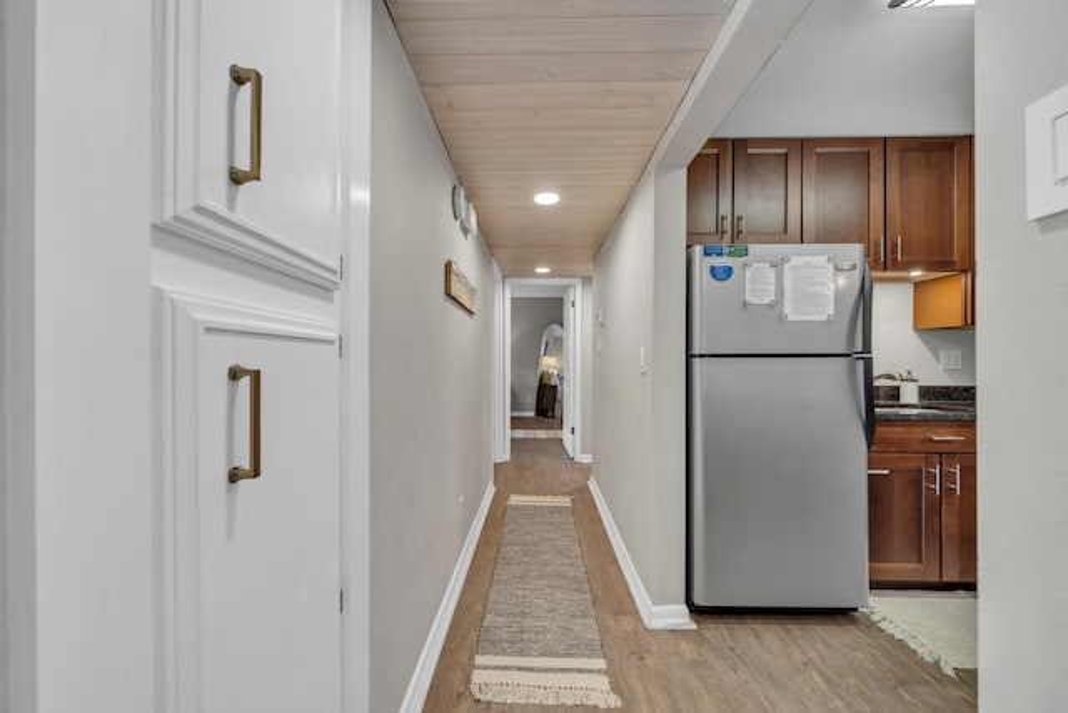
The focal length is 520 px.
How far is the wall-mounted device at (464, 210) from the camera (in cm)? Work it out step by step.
Endpoints: (452, 186), (476, 235)
Physical span: about 27.4 cm
Span in pixels = sqrt((476 - 452)^2 + (235 - 186)^2) = 55 px
Distance = focal length * physical span / span in pixels = 520 * 27.4 / 55 = 259.1 cm
